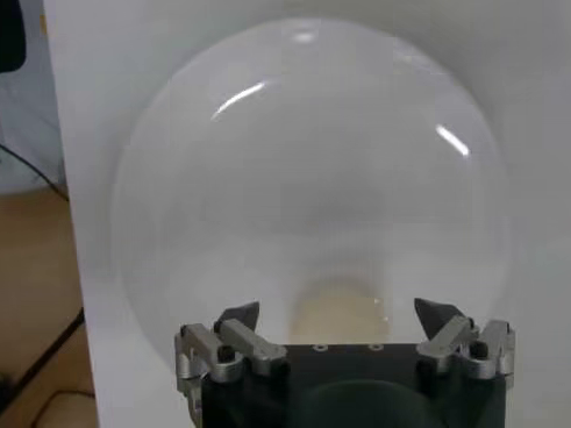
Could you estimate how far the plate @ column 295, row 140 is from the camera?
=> 30.5 cm.
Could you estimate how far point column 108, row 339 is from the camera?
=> 31.4 cm.
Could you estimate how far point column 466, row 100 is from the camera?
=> 29.5 cm.
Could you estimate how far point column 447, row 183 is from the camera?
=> 31.2 cm.
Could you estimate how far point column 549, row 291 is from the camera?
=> 33.3 cm.
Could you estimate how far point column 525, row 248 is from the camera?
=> 32.9 cm.
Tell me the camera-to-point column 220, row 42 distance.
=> 30.6 cm.
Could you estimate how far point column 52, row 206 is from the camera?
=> 101.0 cm.
